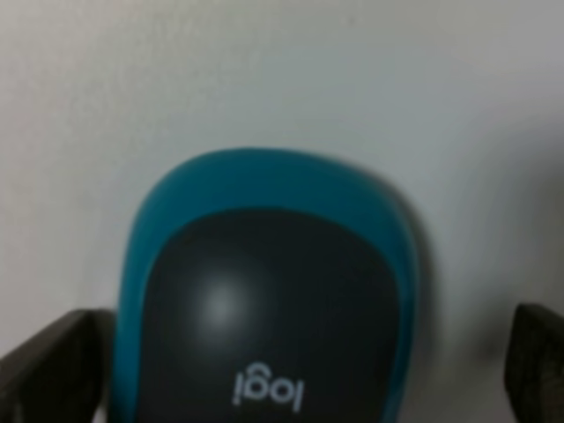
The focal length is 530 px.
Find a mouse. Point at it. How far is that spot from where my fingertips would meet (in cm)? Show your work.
Where the fingertips would meet: at (300, 351), depth ≈ 12.0 cm
Mouse: at (269, 293), depth ≈ 8.0 cm
Ahead = object depth - fingertip depth = 8.0 - 12.0 = -4.0 cm
Right of the fingertips ≈ -0.6 cm
Down from the fingertips ≈ -1.9 cm
Total distance = sqrt(ahead^2 + right^2 + down^2) = sqrt((-4.0)^2 + (-0.6)^2 + (-1.9)^2) = 4.5 cm
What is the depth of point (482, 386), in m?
0.12
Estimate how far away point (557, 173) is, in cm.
11.2
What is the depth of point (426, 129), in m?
0.11
